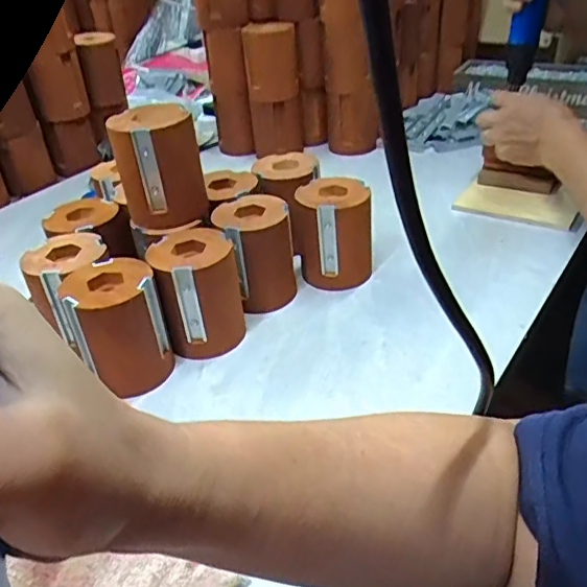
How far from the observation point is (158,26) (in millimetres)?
1642

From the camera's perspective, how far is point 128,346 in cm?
50.6

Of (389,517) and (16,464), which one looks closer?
(16,464)

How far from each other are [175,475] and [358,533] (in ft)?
0.24

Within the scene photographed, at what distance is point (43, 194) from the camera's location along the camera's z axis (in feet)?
2.97

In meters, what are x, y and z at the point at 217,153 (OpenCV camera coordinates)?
(-0.132, -0.245, 1.027)

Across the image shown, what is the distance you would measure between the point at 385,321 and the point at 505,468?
13.59 inches

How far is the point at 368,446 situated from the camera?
0.730ft

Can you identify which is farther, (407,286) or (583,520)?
(407,286)

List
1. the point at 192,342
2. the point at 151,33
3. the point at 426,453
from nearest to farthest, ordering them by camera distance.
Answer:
the point at 426,453
the point at 192,342
the point at 151,33

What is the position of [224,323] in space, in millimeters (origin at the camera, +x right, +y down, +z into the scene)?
(-66, 28, 556)

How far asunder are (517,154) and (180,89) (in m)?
0.81

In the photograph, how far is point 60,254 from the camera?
0.55m

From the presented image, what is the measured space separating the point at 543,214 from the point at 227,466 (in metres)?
0.65

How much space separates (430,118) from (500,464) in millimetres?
800

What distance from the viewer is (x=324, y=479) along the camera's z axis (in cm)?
20.1

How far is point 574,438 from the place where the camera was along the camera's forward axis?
239 millimetres

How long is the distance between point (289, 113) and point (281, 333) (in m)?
0.44

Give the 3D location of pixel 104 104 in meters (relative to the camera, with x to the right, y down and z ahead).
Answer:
(-0.310, -0.310, 0.968)

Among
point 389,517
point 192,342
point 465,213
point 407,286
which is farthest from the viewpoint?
point 465,213

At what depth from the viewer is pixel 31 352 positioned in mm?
144

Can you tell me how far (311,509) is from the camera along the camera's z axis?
19.5 cm

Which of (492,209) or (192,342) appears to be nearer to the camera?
(192,342)
